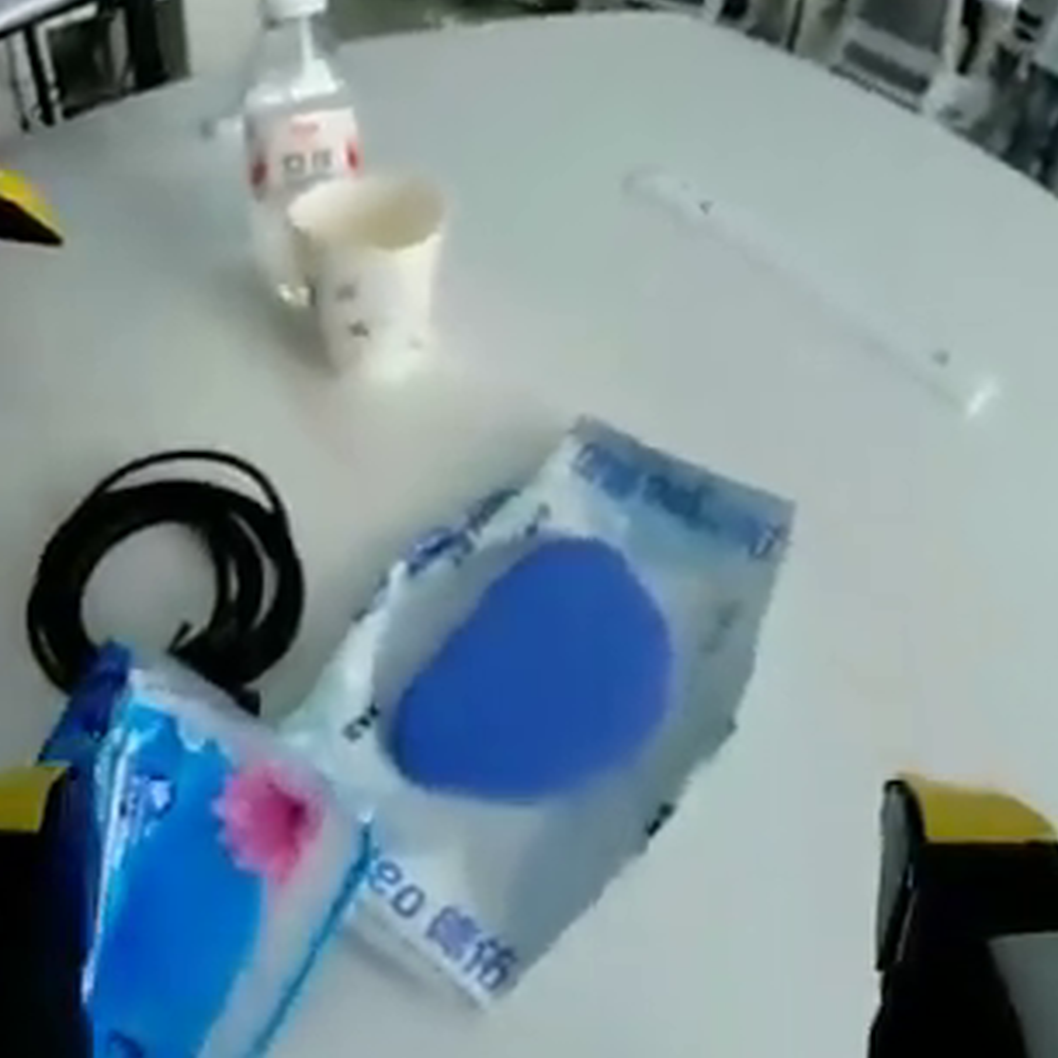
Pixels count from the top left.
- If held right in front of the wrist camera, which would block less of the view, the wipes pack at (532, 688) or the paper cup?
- The paper cup.
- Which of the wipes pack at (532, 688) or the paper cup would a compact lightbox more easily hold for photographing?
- The paper cup.
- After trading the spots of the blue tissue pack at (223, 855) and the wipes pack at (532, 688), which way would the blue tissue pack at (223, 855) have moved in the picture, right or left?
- Right.
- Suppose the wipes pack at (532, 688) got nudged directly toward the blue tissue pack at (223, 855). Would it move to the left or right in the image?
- Left.
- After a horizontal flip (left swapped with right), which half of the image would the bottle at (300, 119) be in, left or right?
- Right.
